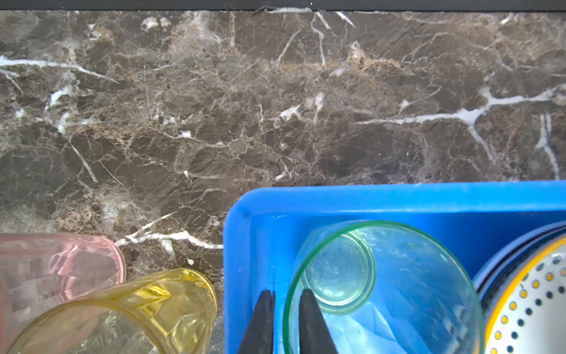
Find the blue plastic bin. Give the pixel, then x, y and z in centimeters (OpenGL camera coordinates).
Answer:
(414,199), at (5.6, -0.9, -9.2)

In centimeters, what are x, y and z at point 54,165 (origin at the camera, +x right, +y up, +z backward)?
(-20.9, 1.0, -20.0)

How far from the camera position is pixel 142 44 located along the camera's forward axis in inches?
8.27

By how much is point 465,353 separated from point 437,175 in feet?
0.446

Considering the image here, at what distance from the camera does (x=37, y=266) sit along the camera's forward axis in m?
0.191

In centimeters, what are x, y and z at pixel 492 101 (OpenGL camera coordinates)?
(18.9, 6.3, -19.5)

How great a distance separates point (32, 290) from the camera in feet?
0.621

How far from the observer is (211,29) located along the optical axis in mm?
210

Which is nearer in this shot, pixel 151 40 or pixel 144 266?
pixel 144 266

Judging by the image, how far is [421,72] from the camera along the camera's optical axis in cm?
19.9

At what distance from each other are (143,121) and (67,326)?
0.497ft

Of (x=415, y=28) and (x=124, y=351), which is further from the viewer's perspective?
(x=415, y=28)

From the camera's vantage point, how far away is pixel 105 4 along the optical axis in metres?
0.226

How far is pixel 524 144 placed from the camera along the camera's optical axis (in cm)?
19.0

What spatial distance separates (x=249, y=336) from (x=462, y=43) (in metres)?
0.276

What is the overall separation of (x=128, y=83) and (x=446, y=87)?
0.294 meters

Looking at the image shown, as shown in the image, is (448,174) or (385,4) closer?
(448,174)

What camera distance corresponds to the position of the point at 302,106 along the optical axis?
199mm
